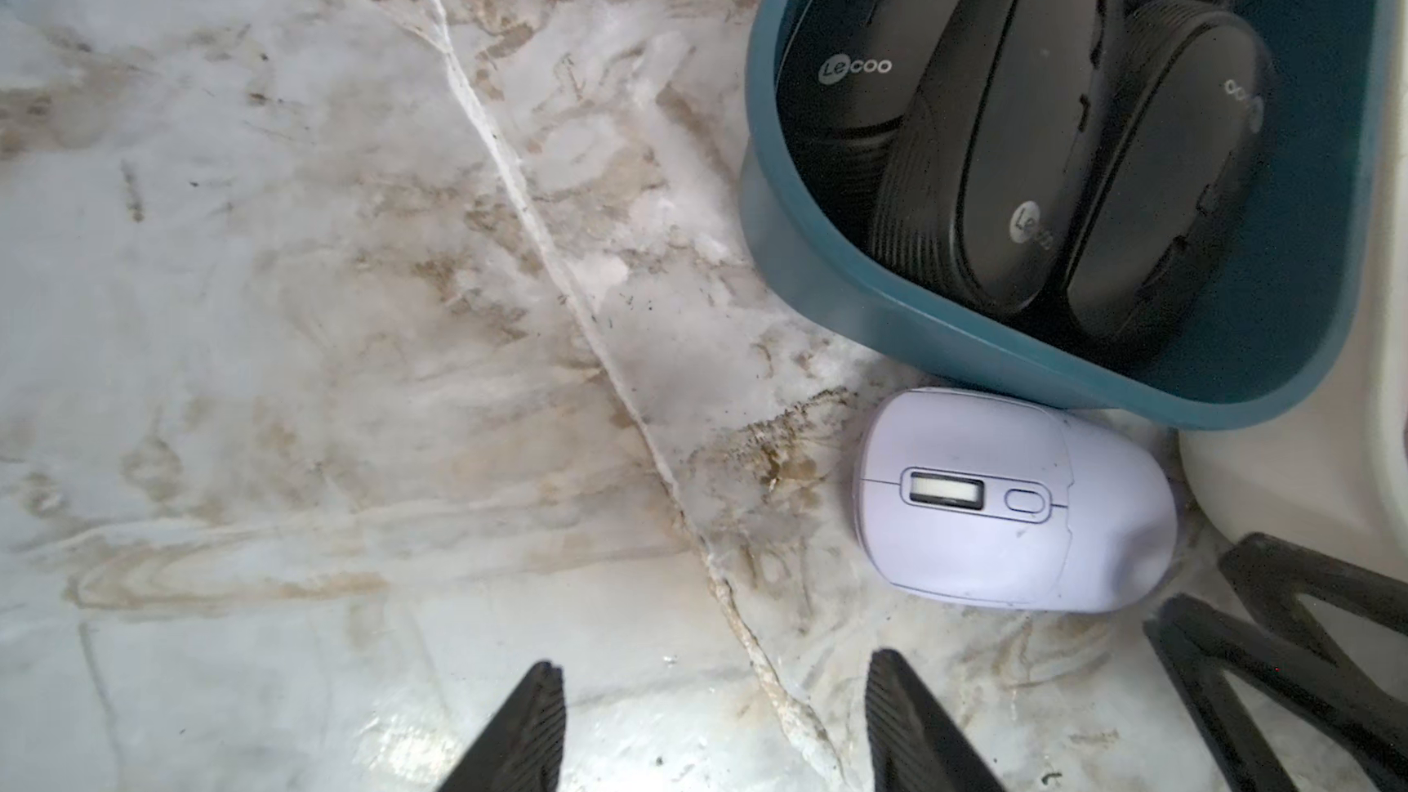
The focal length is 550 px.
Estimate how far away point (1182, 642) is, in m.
0.130
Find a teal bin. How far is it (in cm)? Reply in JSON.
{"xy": [1263, 336], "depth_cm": 15.0}
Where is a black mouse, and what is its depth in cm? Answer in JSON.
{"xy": [995, 141], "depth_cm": 12.1}
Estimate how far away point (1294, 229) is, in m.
0.154
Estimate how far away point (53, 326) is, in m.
0.150
